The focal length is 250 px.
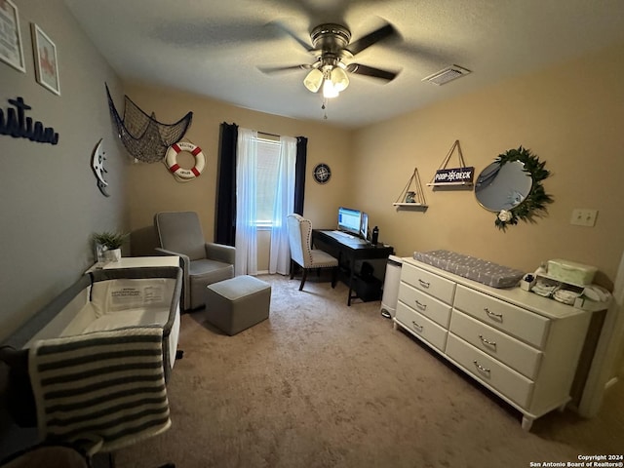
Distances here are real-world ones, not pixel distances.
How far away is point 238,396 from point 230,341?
0.60m

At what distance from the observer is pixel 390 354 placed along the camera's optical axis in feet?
7.01

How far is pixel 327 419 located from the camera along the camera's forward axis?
1486mm

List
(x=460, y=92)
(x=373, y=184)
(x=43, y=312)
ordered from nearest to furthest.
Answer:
(x=43, y=312), (x=460, y=92), (x=373, y=184)

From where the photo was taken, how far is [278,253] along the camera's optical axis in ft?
12.6

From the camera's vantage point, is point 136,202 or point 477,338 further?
point 136,202

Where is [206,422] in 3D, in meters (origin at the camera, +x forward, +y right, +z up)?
(1.42, -0.59, -1.06)

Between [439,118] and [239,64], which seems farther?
[439,118]

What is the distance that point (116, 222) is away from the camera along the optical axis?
2434 mm

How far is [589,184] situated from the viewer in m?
1.64

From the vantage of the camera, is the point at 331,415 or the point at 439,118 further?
the point at 439,118

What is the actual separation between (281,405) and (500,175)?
241cm

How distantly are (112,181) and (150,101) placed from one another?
1.15 metres

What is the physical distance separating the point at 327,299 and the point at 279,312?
67 cm

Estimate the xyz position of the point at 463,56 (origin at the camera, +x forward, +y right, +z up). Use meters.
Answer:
(1.79, 1.08, 1.27)

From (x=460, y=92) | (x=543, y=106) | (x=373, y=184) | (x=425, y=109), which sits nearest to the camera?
(x=543, y=106)

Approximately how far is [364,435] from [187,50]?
9.42 ft

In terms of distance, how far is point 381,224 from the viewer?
11.5 feet

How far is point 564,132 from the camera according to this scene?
5.75 ft

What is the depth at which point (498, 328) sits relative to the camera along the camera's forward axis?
165 cm

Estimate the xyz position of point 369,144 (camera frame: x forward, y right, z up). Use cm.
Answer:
(372, 84, 132)

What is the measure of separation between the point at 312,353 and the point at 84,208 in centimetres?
197

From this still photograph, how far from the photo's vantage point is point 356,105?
2926mm
